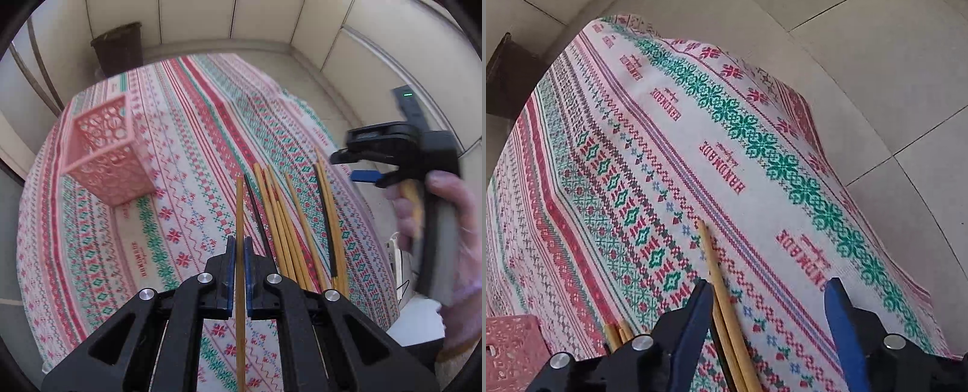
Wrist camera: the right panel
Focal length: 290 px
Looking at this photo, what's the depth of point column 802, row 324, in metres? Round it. Somewhere near 0.12 m.
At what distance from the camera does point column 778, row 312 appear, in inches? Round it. 5 in, roughly.
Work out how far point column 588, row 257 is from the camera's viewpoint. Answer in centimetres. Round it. The depth is 20 cm.
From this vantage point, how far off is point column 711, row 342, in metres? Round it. Around 0.14 m.
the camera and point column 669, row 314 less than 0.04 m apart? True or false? False
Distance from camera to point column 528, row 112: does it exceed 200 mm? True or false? True
